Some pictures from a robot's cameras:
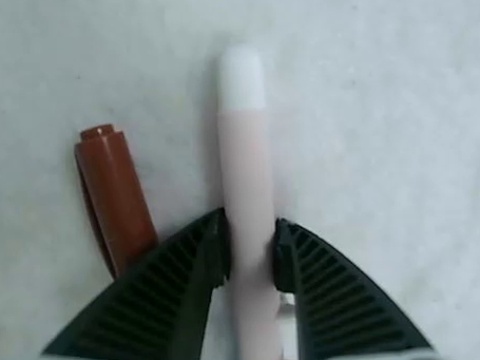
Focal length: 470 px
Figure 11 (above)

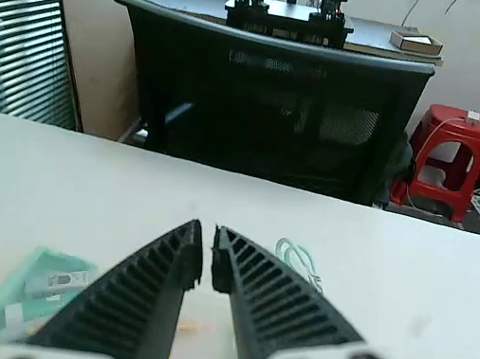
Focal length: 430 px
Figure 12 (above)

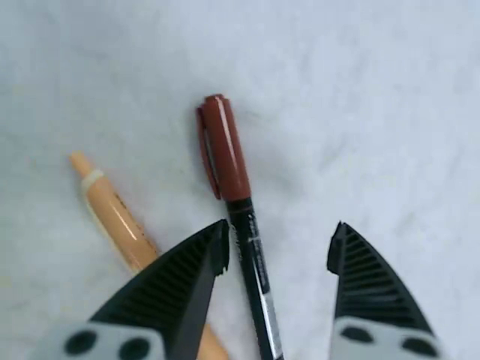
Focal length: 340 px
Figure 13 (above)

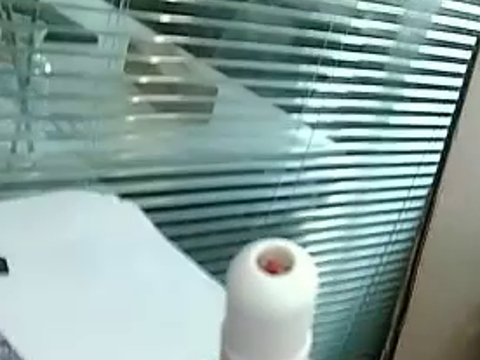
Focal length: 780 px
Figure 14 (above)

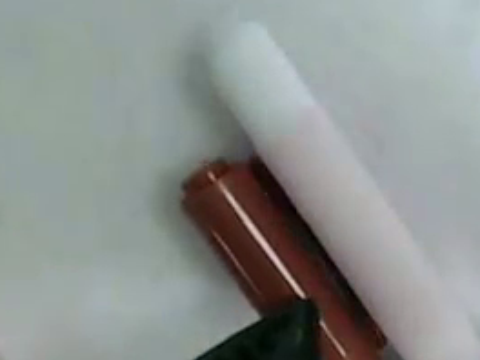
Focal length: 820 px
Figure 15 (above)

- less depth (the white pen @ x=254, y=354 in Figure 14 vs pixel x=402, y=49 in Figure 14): white pen @ x=254, y=354 in Figure 14
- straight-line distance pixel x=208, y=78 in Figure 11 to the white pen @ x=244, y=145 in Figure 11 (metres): 0.02
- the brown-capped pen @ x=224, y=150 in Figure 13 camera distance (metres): 0.14
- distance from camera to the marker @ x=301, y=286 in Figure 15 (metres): 0.13
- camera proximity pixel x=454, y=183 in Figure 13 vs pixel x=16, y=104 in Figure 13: pixel x=16, y=104 in Figure 13
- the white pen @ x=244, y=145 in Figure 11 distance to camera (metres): 0.13
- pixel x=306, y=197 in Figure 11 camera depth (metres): 0.13
